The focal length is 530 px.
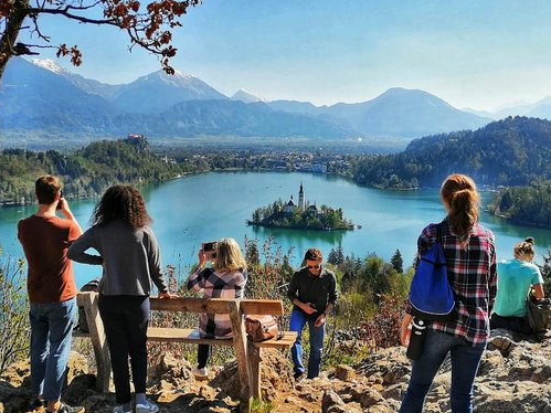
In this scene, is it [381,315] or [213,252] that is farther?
[381,315]

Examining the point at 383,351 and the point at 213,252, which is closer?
the point at 213,252

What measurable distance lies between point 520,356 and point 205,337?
2.70 metres

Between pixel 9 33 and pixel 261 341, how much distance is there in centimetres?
277

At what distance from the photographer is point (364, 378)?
522 cm

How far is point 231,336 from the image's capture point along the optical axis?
148 inches

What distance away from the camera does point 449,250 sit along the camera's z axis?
2597 millimetres

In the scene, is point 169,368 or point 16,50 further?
point 169,368

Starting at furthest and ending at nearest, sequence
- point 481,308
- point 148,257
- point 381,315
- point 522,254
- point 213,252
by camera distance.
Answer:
1. point 381,315
2. point 522,254
3. point 213,252
4. point 148,257
5. point 481,308

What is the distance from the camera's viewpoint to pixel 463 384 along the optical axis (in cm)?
260

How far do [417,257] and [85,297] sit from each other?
2.36m

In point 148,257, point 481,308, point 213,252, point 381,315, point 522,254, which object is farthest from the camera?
point 381,315

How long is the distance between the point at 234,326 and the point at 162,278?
58 cm

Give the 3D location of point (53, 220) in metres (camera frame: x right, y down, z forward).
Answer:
(-1.42, 0.09, 3.36)

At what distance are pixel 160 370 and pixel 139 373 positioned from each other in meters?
1.15

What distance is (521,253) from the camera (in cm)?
522

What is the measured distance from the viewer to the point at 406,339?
9.04ft

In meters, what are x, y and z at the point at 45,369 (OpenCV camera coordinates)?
(-1.57, 1.11, 3.57)

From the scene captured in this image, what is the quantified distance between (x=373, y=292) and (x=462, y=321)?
124 feet

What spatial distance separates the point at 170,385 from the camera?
4.28 m

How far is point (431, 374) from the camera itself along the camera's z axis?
2.67 meters

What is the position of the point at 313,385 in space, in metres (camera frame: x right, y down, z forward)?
(0.33, 1.59, 4.67)

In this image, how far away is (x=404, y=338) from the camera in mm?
2749
